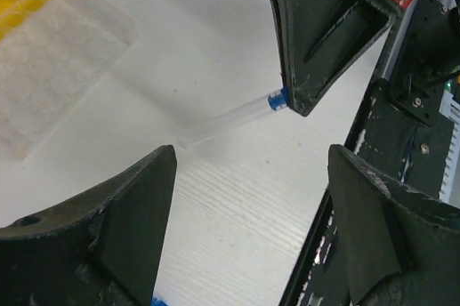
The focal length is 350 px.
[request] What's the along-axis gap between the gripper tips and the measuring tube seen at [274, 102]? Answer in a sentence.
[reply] Measured along the approach axis, the fingertips are short of the measuring tube seen at [274, 102] by 6.4 cm.
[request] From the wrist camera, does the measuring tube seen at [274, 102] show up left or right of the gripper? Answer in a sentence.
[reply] Compared with the jaws, the measuring tube seen at [274, 102] is off to the right.
